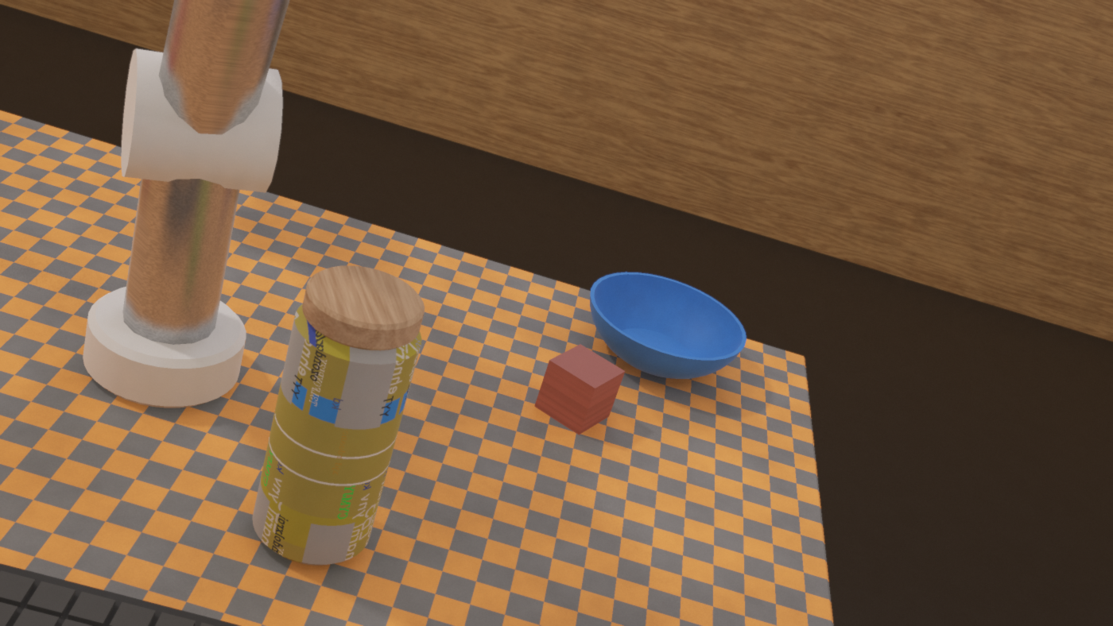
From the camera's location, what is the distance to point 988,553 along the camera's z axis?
2580 millimetres

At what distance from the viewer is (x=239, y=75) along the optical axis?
2.198 feet

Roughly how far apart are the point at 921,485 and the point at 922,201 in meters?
1.098

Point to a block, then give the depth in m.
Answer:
[579, 388], 0.864 m

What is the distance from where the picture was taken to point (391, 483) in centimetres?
77.4

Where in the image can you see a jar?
(338, 414)

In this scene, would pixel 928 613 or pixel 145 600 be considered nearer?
pixel 145 600

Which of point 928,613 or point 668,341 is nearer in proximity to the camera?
point 668,341

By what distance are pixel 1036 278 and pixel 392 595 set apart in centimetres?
328.1

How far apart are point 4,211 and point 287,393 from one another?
15.01 inches

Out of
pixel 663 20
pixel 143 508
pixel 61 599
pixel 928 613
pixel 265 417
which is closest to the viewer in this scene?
pixel 61 599

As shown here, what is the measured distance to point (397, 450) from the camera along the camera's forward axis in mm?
803

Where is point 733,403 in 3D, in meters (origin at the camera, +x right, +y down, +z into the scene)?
(0.130, 0.067, 0.966)

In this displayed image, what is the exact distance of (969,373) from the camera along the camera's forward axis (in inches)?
128.49

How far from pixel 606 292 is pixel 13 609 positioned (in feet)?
1.715

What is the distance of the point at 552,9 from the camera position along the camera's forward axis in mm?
3441

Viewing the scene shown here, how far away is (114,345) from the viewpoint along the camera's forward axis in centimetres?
75.9

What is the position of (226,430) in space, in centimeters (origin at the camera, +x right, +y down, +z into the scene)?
(-19.4, 6.9, 77.4)

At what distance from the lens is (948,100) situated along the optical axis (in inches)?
135.51
